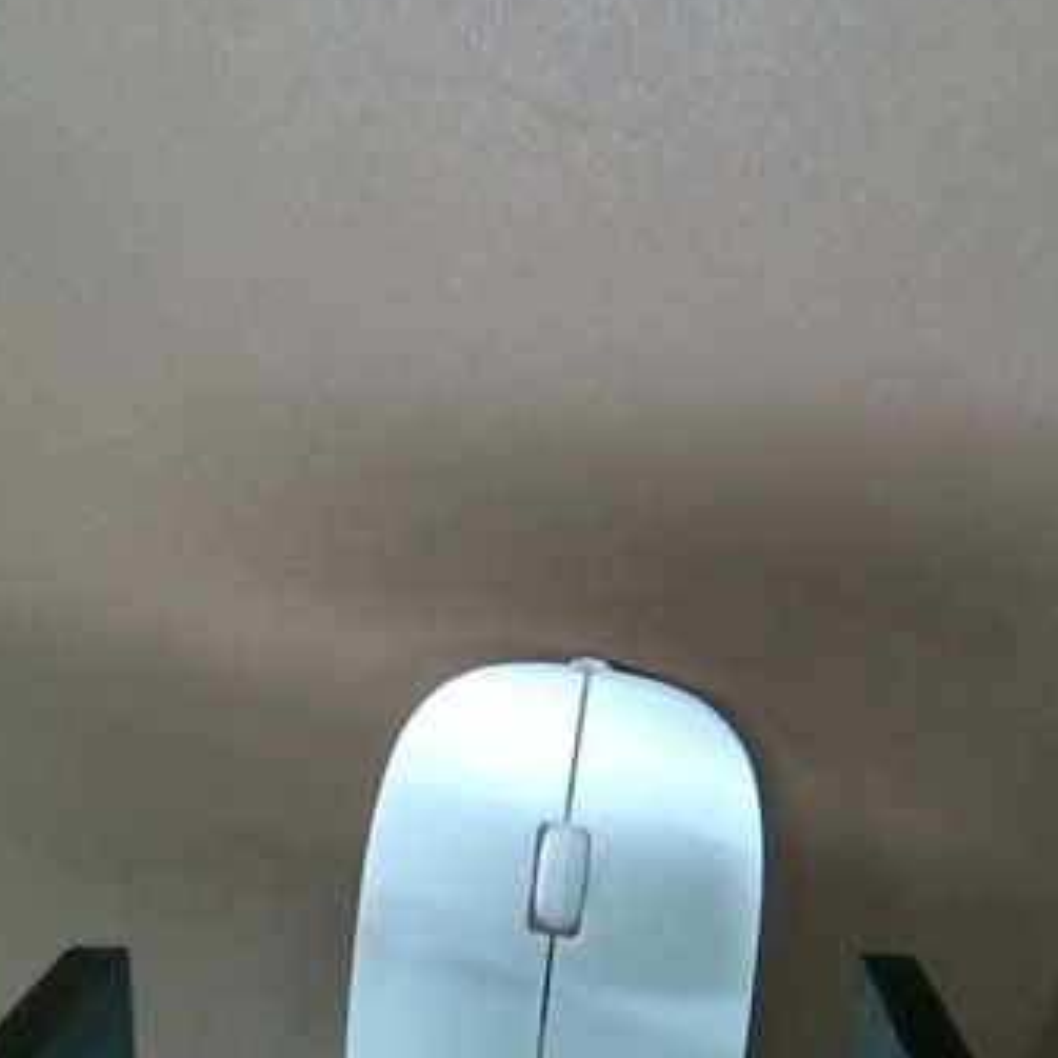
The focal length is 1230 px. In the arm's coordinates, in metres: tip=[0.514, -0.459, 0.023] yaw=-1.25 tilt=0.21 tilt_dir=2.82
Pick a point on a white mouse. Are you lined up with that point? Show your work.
White mouse: at (566, 854)
Spot straight below the gripper: (514, 918)
Offset right in the image ≈ 0.008 m
Offset up in the image ≈ 0.009 m
Image right, in the arm's axes = (cos(yaw), sin(yaw)) = (cos(-1.25), sin(-1.25)) = (0.315, -0.949)
Image up, in the arm's axes = (-sin(yaw), cos(yaw)) = (0.949, 0.315)
Move = offset right × image right + offset up × image up = 0.008 × (0.315, -0.949) + 0.009 × (0.949, 0.315) = (0.011, -0.005) m
Target = tip + move = (0.514, -0.459) + (0.011, -0.005) = (0.525, -0.464) m
Distance to move = √(0.011² + (-0.005)²) = 0.012 m
Lined up (within 0.02 m)? 0.012 < 0.02, so yes
